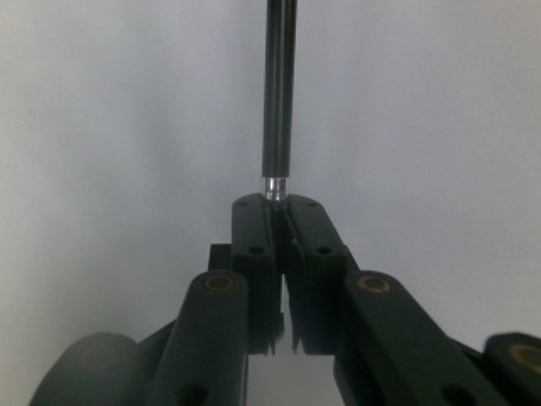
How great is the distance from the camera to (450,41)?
0.126 metres

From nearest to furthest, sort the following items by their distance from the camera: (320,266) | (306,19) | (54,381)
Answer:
(54,381)
(320,266)
(306,19)

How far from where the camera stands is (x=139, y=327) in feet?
0.445

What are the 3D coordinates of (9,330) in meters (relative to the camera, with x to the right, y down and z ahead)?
(-0.101, 0.049, 0.134)

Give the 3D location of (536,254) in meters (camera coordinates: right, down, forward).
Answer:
(0.095, 0.018, 0.138)

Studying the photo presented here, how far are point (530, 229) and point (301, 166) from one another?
84 millimetres

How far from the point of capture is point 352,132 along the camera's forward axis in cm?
12.9

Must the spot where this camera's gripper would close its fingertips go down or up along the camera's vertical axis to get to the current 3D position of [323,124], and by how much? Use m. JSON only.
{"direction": "up", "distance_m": 0.033}

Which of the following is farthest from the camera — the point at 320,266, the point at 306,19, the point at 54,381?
the point at 306,19

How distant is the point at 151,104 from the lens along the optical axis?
124mm

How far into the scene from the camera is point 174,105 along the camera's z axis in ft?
0.409

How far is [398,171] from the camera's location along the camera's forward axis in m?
0.132

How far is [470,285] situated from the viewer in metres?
0.139

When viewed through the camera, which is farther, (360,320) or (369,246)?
(369,246)

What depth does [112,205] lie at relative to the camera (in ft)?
0.422

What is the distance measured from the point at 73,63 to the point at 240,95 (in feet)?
0.193

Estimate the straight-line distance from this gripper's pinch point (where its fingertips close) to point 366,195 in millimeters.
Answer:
40

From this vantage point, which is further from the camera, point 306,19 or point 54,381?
point 306,19

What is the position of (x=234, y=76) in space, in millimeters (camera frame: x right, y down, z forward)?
(-12, -43, 124)

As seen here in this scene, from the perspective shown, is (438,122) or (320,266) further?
(438,122)

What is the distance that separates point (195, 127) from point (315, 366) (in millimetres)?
98

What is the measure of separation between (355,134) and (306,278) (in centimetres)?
7.0

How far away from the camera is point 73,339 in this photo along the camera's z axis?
13.5 cm

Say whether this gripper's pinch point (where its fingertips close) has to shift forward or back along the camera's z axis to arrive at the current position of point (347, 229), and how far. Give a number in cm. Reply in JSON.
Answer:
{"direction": "forward", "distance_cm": 2.1}

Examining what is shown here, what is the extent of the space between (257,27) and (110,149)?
0.066m

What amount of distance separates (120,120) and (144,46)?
27mm

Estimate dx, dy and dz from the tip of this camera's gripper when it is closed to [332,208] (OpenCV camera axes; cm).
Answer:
(2.2, -0.4, 2.0)
